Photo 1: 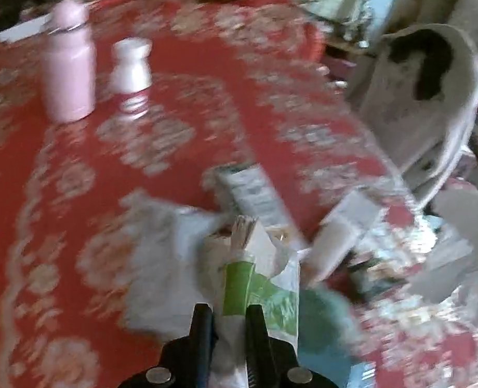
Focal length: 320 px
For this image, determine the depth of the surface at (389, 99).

It's 998 mm away.

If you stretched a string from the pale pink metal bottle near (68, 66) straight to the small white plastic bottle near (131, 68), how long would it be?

Somewhere around 81 mm.

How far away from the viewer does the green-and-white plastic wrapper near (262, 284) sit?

Looks like 130 mm.

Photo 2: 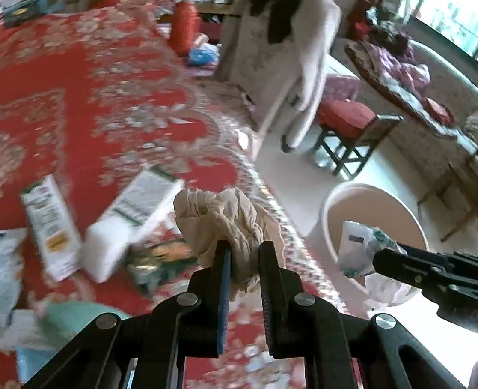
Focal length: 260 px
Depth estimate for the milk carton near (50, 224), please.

That's 226 mm.

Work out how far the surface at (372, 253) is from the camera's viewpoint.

The depth is 164 mm.

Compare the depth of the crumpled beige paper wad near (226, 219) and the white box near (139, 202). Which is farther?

My answer is the white box.

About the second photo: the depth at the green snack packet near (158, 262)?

Estimated at 251 mm.

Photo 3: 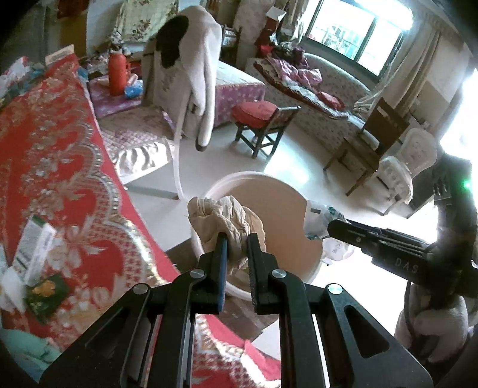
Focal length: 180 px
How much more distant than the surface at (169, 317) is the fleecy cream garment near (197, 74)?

About 434 mm further away.

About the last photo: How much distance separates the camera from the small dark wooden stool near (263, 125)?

The small dark wooden stool near (263, 125) sits about 1236 mm away.

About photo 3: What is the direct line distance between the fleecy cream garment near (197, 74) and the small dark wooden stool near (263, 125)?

Close to 822 mm.

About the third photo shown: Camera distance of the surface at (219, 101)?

Close to 1384 mm.

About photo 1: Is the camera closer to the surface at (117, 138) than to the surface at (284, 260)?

no

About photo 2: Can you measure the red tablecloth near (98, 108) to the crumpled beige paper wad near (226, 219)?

Around 407 mm.

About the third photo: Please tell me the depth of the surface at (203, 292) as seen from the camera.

The surface at (203, 292) sits about 70 mm away.

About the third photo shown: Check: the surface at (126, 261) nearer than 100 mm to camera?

no

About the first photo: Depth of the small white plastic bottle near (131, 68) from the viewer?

374 mm or so.

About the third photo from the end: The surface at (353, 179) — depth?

About 448 mm from the camera.

